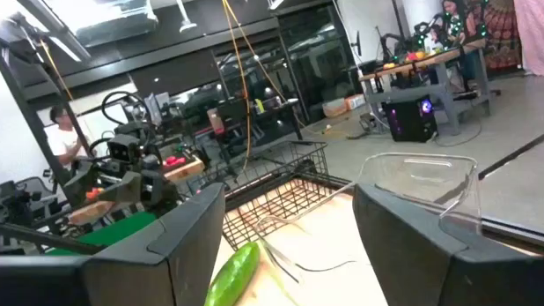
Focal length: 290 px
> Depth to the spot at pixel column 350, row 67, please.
18 feet.
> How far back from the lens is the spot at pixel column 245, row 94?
16 feet.
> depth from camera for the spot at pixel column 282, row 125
17 feet.
